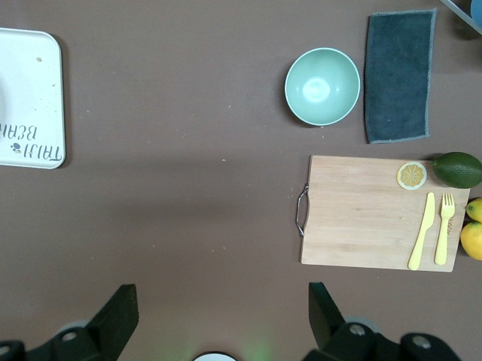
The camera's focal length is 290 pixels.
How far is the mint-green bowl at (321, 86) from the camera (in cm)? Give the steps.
Real span ≈ 13.4 cm
Edge pixels: (295, 114), (349, 59)
Apparent span = √((349 − 295)² + (114 − 59)²) = 77 px
Distance = focal length × real span / apparent span = 290 × 13.4 / 77 = 50.5 cm
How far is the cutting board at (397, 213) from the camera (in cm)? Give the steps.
Real span ≈ 32.4 cm
Edge pixels: (308, 209), (463, 217)
Apparent span = √((463 − 308)² + (217 − 209)²) = 155 px
Distance = focal length × real span / apparent span = 290 × 32.4 / 155 = 60.6 cm
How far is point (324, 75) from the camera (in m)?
0.549
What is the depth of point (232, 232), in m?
0.630
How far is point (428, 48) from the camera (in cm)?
54.3
